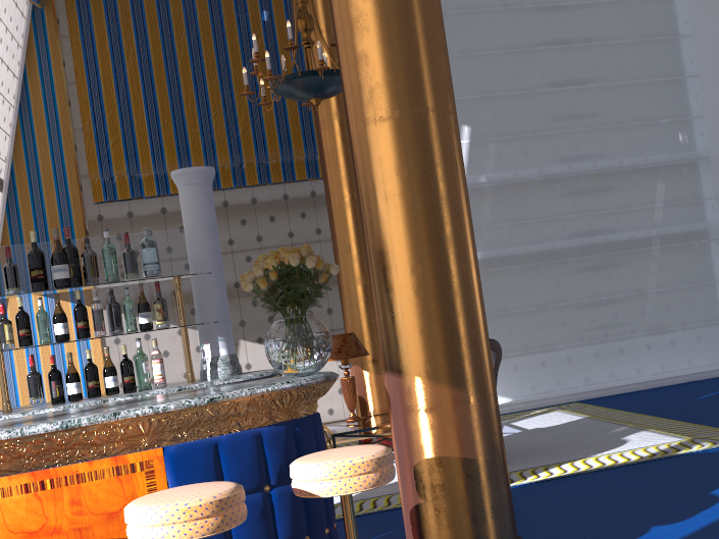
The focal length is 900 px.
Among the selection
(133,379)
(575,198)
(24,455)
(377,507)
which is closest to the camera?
(24,455)

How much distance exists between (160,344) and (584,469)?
10.2 feet

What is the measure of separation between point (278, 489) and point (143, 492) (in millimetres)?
539

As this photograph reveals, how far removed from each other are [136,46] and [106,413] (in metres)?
7.33

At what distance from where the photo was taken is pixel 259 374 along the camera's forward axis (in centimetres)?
478

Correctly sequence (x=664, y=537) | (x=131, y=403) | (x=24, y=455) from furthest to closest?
(x=664, y=537) → (x=131, y=403) → (x=24, y=455)

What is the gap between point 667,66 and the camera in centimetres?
1077

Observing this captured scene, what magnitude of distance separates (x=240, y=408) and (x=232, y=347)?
1380 mm

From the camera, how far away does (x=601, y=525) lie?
4.72 metres

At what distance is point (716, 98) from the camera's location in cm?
1049

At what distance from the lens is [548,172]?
34.3 ft

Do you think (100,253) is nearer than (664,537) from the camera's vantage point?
No

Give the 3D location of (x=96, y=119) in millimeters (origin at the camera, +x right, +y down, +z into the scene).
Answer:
(-2765, -1575, 9793)

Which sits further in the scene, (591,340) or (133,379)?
(591,340)

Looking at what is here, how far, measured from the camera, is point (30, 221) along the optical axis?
9742mm

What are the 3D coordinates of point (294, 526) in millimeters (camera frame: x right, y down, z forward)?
(-263, 1039, 3651)

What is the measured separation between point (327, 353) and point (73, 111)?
7.04 metres

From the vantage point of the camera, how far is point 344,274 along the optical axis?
848 cm

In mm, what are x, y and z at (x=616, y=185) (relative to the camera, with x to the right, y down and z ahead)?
(3041, -991, 10574)

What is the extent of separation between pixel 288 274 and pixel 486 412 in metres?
1.04

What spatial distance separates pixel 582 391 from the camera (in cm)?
1006

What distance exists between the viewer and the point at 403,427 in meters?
3.91

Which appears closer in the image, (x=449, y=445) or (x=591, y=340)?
(x=449, y=445)
